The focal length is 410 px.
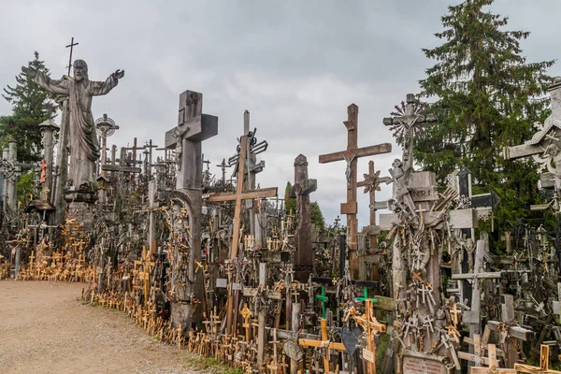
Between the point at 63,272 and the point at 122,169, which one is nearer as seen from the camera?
the point at 63,272

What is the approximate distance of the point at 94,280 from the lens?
35.6 ft

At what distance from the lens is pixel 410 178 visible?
5039 millimetres

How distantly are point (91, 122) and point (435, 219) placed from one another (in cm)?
1646

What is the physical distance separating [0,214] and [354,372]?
1974 cm

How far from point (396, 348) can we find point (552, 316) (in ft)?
12.5

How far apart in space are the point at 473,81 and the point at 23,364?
51.6 ft

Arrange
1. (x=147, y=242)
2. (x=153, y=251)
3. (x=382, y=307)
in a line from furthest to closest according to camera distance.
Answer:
(x=147, y=242)
(x=153, y=251)
(x=382, y=307)

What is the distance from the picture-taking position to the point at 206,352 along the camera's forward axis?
7066 mm

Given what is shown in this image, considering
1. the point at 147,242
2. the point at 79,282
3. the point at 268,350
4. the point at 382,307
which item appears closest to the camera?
the point at 268,350

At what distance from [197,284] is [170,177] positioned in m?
14.3

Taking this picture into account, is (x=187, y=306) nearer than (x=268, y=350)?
No

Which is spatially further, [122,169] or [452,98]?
[122,169]

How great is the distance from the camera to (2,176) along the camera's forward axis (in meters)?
29.8

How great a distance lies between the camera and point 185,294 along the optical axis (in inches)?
314

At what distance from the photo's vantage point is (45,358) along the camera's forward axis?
22.6 feet

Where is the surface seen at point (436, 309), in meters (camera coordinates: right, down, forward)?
(1.71, 1.35, 4.57)

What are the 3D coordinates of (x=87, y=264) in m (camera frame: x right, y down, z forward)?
(-6.96, 2.78, 14.96)

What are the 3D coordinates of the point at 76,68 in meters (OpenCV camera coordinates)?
(-8.52, -4.93, 17.30)

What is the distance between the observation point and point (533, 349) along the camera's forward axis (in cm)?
680

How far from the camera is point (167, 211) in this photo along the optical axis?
8.80m

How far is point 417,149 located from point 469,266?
362 inches

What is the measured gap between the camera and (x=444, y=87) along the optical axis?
15.8m
